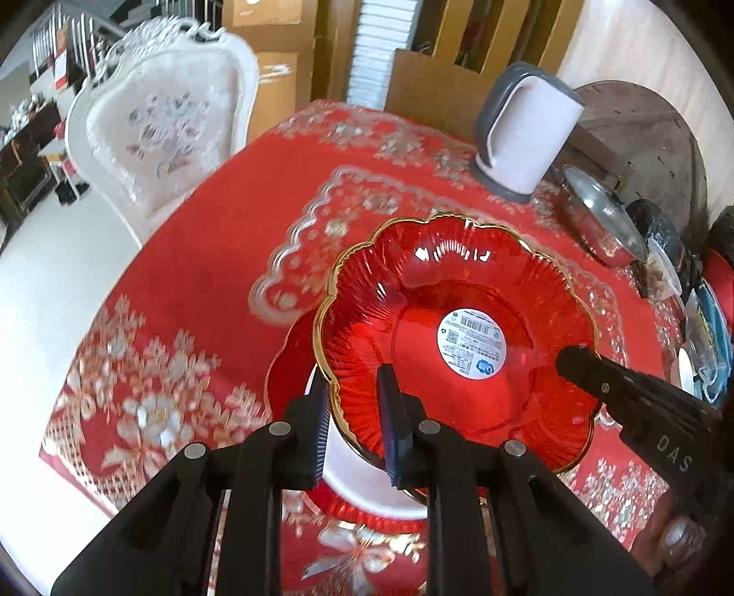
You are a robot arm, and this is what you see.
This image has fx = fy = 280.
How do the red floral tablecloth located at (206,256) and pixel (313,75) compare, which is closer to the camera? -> The red floral tablecloth located at (206,256) is closest.
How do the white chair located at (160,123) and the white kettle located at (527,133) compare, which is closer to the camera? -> The white kettle is closest.
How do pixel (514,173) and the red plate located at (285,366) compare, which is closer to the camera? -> The red plate located at (285,366) is closest.
